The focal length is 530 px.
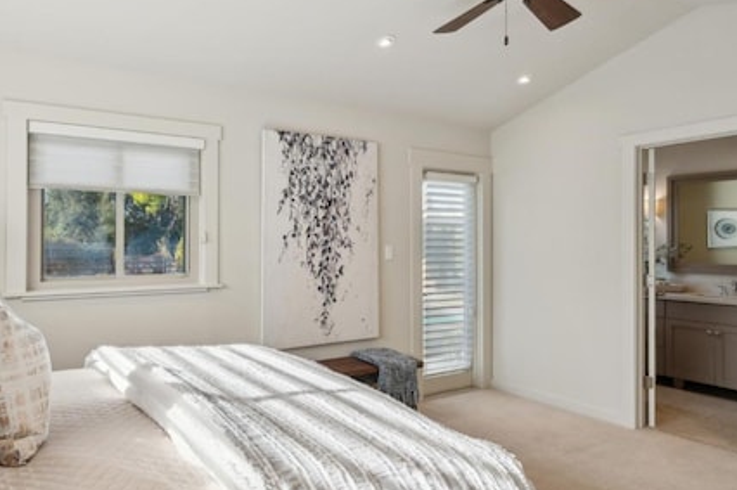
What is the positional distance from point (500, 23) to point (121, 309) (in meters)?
2.98

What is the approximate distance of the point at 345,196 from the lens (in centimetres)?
410

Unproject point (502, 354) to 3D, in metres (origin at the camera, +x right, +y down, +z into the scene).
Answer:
(1.20, 1.00, 5.03)

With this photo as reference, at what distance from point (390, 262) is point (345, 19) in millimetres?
1945

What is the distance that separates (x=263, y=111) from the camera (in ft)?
12.3

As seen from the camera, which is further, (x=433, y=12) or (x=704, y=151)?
(x=704, y=151)

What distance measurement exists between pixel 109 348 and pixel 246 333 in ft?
4.54

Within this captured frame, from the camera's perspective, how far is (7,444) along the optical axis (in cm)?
117

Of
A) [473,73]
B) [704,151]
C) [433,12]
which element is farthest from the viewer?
[704,151]

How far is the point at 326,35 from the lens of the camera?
328 centimetres

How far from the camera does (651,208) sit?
408cm

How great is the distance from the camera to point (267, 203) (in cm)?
369

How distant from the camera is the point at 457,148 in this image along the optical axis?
15.9ft

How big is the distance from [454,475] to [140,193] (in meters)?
2.73

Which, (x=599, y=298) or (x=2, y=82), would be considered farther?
(x=599, y=298)

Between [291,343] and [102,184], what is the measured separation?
1685mm

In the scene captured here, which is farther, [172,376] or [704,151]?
[704,151]

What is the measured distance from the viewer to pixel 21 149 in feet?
9.13

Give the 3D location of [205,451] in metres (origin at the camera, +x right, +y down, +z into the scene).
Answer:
(-0.41, 0.52, 1.28)

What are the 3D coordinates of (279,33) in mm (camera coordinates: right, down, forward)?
(-543, -1258, 3167)

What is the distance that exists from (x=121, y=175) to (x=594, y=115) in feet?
11.6

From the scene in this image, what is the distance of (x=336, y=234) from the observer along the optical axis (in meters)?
4.05

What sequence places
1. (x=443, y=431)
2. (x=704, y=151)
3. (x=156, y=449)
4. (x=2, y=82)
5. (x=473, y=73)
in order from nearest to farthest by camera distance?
(x=156, y=449)
(x=443, y=431)
(x=2, y=82)
(x=473, y=73)
(x=704, y=151)
